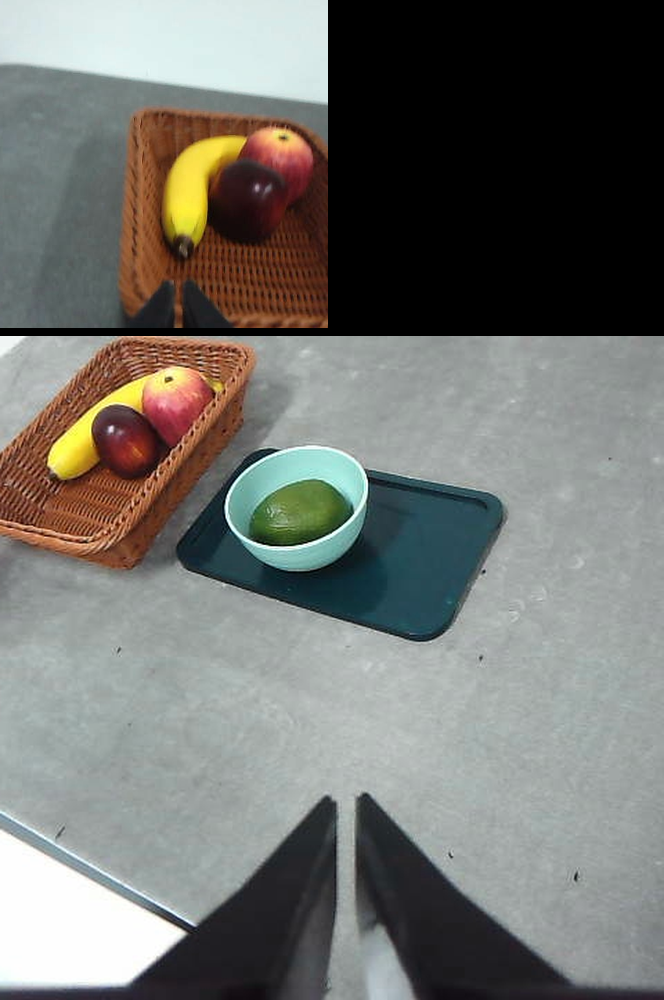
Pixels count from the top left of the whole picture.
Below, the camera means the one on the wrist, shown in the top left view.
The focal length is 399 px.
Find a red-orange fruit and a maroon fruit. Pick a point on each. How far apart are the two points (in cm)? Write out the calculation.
Red-orange fruit: at (278, 156), depth ≈ 34.3 cm
Maroon fruit: at (247, 199), depth ≈ 30.6 cm
Difference across the image ≈ 4.9 cm
Depth difference = 34.3 - 30.6 = 3.7 cm
Total distance = sqrt(difference across the image^2 + depth difference^2) = sqrt(4.9^2 + 3.7^2) = 6.1 cm
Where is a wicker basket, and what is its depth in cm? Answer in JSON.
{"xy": [154, 275], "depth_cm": 24.7}
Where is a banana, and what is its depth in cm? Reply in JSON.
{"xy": [187, 191], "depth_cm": 31.4}
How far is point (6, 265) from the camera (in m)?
0.29
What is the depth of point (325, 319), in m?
0.20
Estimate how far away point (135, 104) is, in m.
0.61
